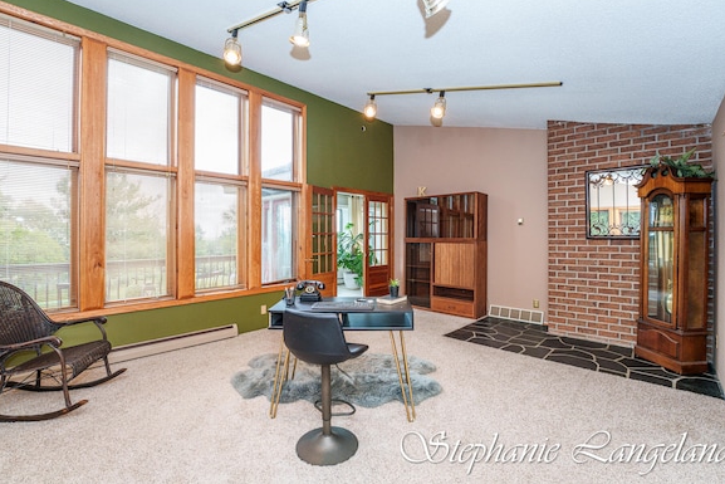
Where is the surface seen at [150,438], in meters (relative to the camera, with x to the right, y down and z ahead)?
(-1.31, 1.21, 2.31)

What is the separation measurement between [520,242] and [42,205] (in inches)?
222

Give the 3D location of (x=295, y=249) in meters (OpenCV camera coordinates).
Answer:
(-0.95, 0.10, 5.28)

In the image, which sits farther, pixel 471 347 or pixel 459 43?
pixel 471 347

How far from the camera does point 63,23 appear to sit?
323 centimetres

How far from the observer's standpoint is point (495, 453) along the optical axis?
85.8 inches

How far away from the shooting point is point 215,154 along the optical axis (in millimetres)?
4350

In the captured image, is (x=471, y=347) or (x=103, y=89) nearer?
(x=103, y=89)

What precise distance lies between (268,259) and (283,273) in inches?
13.0

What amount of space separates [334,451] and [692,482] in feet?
6.15

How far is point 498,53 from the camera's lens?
3.03 meters

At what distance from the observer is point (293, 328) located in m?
2.01

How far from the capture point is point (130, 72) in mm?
3692

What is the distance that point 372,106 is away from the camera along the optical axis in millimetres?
3638

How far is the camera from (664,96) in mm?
3219

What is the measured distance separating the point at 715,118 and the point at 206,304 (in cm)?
552

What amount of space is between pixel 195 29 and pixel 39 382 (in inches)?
134

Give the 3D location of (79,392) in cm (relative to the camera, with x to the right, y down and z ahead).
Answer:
(-222, 118, 292)

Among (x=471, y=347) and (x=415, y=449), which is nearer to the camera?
(x=415, y=449)

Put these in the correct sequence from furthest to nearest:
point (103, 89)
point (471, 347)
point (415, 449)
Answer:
point (471, 347) → point (103, 89) → point (415, 449)

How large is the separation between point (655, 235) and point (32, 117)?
5834 mm

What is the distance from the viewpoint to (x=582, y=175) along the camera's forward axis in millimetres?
4543

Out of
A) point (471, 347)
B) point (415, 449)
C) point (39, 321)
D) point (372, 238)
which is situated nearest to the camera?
point (415, 449)
